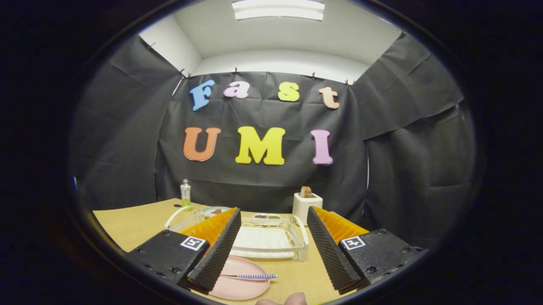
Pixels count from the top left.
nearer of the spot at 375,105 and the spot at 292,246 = the spot at 292,246
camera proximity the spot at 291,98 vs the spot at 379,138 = the spot at 379,138
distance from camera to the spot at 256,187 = 36.1 inches
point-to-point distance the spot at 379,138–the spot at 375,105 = 12.7 inches
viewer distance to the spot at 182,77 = 35.1 inches
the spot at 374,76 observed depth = 28.4 inches
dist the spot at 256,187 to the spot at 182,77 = 55.6 inches
